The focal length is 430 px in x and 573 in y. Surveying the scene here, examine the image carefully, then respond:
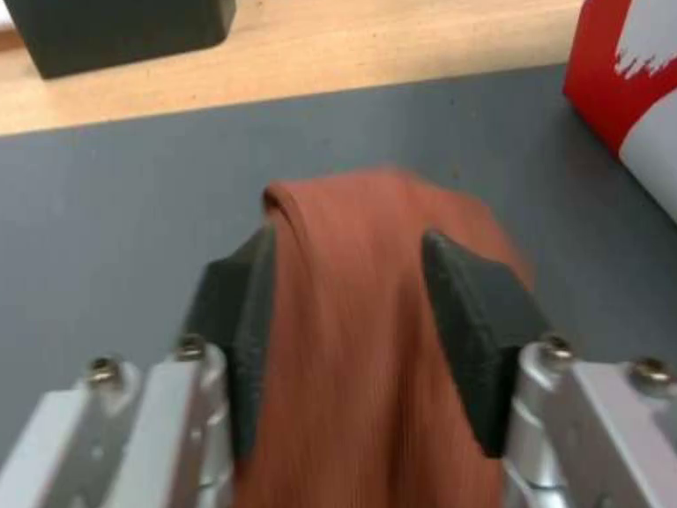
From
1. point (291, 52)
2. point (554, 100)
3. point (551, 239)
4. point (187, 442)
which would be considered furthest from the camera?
point (291, 52)

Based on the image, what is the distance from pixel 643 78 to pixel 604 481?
0.700 ft

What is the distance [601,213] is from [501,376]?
0.632 feet

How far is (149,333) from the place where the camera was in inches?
9.01

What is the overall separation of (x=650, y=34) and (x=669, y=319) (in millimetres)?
104

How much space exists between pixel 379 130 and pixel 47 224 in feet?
0.828

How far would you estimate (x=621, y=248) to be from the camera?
0.228 metres

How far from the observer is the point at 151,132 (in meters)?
0.369

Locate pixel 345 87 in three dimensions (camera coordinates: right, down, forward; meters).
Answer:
(0.006, -0.109, 0.377)

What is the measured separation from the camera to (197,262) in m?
0.259

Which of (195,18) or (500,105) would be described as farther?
(195,18)

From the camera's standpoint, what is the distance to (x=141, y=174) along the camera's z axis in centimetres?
33.0

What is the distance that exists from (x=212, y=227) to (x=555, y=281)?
0.657ft

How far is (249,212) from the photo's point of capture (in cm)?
28.3

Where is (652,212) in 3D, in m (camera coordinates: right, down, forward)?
(0.169, -0.017, 0.241)

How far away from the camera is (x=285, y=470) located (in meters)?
0.156

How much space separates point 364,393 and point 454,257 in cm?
6.6

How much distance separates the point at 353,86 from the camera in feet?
1.230

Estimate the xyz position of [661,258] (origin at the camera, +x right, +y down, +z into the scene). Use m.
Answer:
(0.160, 0.002, 0.222)

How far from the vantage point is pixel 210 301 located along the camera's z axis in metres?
0.097

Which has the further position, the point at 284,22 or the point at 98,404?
the point at 284,22

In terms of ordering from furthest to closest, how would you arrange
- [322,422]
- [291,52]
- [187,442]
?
[291,52] > [322,422] > [187,442]

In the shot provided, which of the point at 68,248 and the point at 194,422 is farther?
the point at 68,248
